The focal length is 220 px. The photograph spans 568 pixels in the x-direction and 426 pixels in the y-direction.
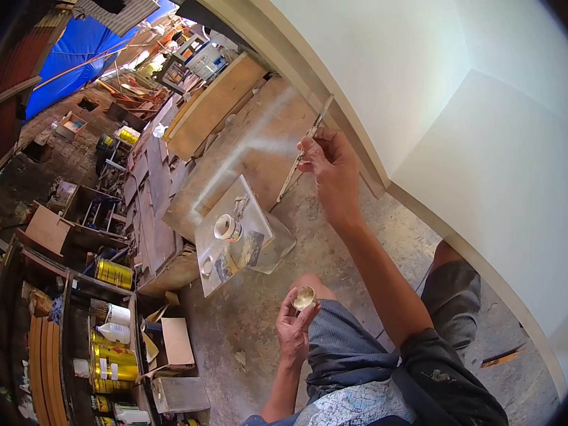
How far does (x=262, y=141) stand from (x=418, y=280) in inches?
39.48

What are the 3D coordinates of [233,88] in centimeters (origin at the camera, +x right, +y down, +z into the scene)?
(-29.0, -71.4, 107.3)

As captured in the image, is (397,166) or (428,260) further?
(428,260)

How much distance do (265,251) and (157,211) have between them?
119.3 centimetres

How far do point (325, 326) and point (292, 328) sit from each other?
6.29 inches

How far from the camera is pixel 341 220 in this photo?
0.268m

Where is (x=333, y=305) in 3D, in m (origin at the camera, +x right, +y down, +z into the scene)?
(0.137, 0.256, 0.557)

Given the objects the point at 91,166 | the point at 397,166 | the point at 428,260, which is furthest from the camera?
the point at 91,166

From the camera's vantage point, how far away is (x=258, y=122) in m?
1.115

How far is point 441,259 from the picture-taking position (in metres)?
0.414

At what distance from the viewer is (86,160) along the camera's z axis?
2.803 metres

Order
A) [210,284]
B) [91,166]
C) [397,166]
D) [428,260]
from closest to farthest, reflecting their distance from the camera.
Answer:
1. [397,166]
2. [428,260]
3. [210,284]
4. [91,166]

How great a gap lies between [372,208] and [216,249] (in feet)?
2.262

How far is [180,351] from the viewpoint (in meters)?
1.124

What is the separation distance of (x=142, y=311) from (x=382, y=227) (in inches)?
81.69

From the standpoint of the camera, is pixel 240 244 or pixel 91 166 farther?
pixel 91 166

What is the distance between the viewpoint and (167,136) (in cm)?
109.9

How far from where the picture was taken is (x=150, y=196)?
1770 mm

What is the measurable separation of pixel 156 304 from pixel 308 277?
1.634 m

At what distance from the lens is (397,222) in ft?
2.544

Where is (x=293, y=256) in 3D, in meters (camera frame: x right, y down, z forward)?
(0.046, 0.208, 1.042)

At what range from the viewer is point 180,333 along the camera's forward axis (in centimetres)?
121.7
